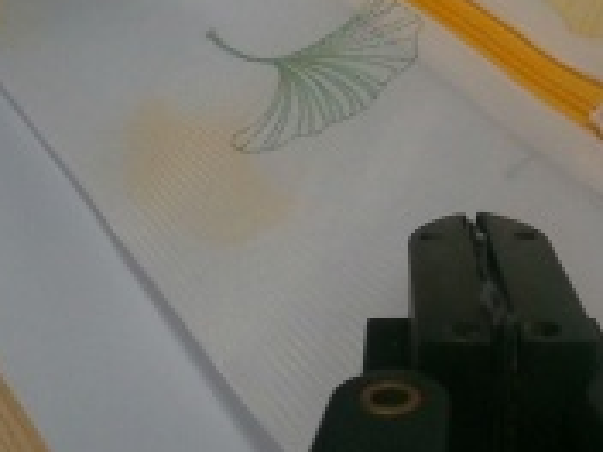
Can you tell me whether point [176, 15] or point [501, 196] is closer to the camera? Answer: point [501, 196]
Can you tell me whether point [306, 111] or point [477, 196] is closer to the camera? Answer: point [477, 196]
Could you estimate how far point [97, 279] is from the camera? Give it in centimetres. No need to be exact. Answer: 18
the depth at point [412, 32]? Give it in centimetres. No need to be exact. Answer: 18
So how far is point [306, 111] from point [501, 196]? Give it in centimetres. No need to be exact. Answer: 5
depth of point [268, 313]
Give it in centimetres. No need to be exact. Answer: 15
